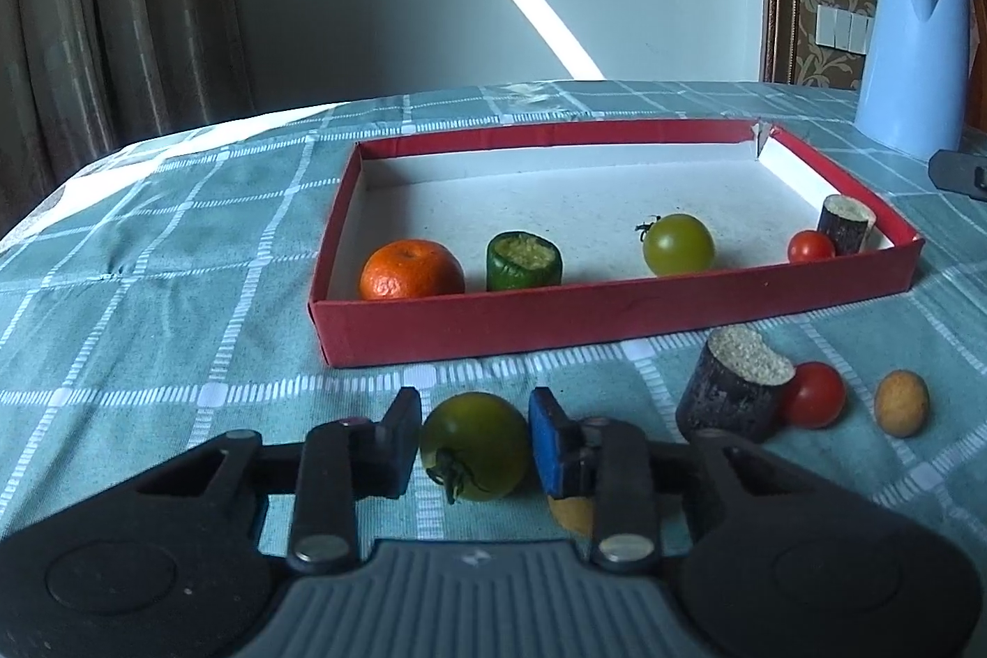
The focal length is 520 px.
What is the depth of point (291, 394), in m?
0.194
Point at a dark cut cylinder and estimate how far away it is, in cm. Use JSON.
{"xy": [740, 377], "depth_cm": 14.8}
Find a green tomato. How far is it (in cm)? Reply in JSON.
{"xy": [476, 449], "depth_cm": 13.5}
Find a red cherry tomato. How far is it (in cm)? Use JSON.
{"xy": [813, 399], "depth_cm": 15.4}
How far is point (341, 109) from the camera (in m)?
0.573
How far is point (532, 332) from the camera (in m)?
0.203
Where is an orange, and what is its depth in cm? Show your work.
Pixel: (403, 267)
Endpoints: (362, 271), (460, 266)
Size in pixels = sqrt((460 - 362)**2 + (271 - 266)**2) = 98 px
Real size ~ 4.1 cm
Distance = focal length * real size / size in pixels = 520 * 4.1 / 98 = 21.8 cm
